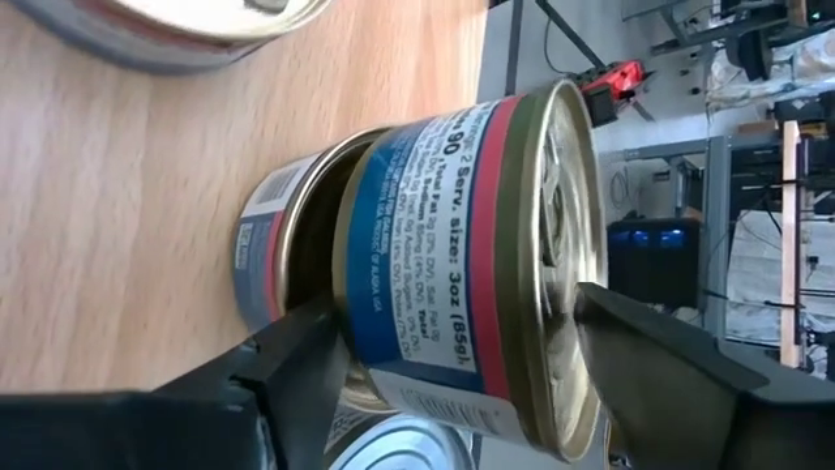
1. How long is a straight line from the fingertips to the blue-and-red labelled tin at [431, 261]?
About 1.1 inches
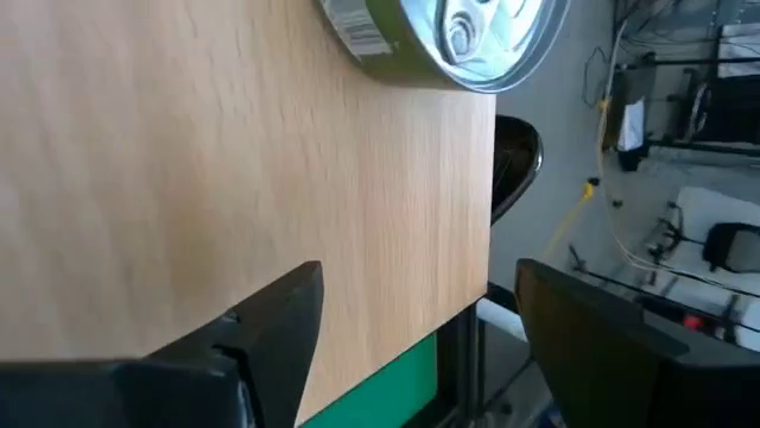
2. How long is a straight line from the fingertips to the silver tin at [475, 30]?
About 2.8 inches
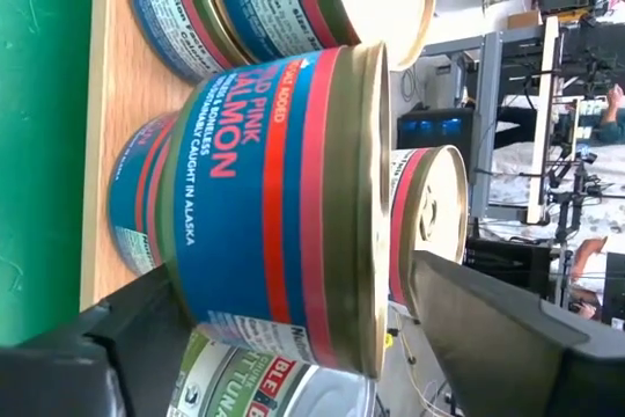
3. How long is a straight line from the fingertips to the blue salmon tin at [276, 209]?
About 1.6 inches
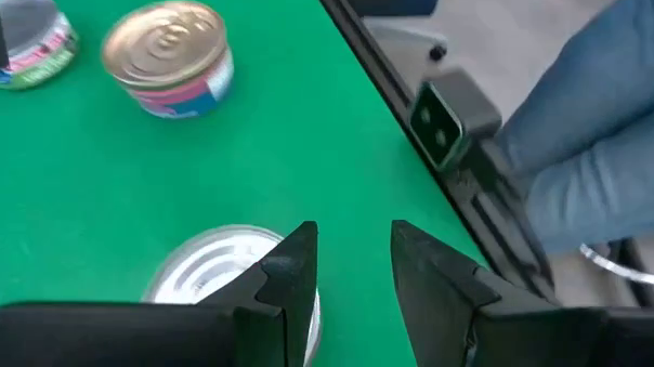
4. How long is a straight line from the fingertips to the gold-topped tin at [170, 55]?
About 7.7 inches
